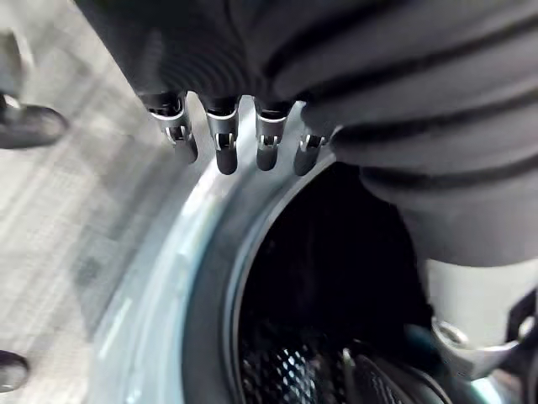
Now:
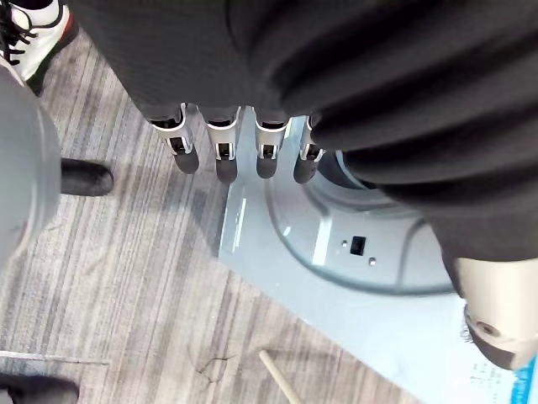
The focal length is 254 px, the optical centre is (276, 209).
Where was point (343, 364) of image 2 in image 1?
out of view
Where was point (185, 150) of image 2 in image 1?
on the gripper
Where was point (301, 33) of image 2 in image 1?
on the gripper
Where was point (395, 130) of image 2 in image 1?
on the gripper
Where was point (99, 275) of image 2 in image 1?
out of view
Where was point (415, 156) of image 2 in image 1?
on the gripper
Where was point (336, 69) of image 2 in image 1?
on the gripper
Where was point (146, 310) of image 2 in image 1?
out of view
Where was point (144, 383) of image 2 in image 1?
out of view
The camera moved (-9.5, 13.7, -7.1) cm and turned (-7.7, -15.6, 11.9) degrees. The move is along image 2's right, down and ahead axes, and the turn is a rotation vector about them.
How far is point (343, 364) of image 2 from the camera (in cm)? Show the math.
Match in image 1: out of view, so can't triangulate
Estimated depth ≈ 82.1 cm
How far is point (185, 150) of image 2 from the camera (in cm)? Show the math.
Match in image 1: it moves with the camera, so can't triangulate
Estimated depth ≈ 15.3 cm
